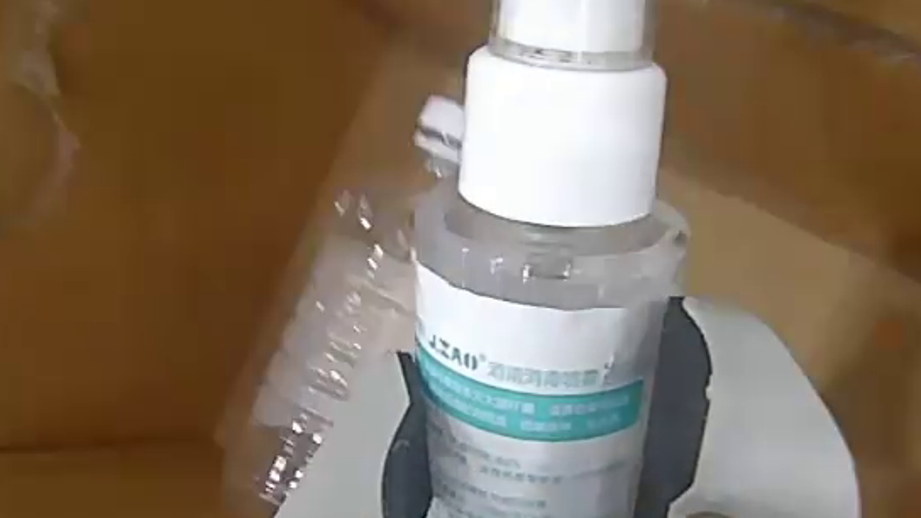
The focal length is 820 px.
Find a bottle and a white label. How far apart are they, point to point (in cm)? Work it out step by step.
Bottle: pixel (551, 256), depth ≈ 9.6 cm
White label: pixel (535, 424), depth ≈ 10.5 cm
Offset across the image ≈ 2.0 cm
Depth offset = 10.5 − 9.6 = 0.9 cm
Total distance = √(offset across the image² + depth offset²) = √(2.0² + 0.9²) = 2.2 cm
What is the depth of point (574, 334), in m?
0.099
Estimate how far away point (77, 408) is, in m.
0.324
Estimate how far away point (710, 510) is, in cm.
9.0
